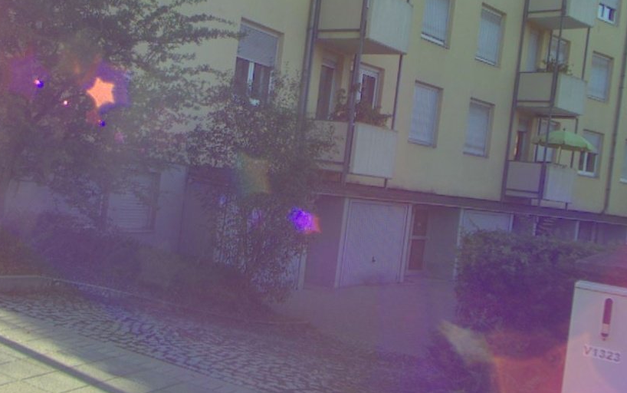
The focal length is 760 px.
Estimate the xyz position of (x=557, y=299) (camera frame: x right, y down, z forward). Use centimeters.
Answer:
(169, 70, 585)

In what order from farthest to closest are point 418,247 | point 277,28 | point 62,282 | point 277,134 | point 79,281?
point 418,247, point 277,28, point 277,134, point 79,281, point 62,282

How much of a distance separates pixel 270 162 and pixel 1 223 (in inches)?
177

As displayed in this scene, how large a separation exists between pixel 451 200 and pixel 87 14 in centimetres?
1606

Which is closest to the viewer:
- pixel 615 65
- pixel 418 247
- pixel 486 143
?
pixel 418 247

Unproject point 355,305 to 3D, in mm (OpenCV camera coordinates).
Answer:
(786, 2117, 15909)

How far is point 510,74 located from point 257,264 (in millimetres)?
16320

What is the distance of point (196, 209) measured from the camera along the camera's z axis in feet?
45.4

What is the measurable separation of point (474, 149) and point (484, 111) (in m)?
1.22

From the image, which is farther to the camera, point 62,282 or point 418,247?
point 418,247

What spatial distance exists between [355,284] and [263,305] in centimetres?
630

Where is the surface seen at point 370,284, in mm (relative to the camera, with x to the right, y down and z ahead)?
(1295, 2037, 19007)

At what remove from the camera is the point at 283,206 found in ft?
37.6

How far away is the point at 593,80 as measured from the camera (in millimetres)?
30242

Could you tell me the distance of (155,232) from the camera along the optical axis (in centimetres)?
1328

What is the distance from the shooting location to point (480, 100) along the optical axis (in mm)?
24332

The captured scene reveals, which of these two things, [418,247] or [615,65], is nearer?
[418,247]

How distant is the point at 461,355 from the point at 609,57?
21.2 meters

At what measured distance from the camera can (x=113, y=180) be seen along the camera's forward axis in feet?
25.8

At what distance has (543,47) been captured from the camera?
27099mm

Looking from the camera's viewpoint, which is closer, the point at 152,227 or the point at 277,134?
the point at 277,134

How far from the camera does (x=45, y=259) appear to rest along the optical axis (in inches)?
331

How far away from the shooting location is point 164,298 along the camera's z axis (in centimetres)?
959
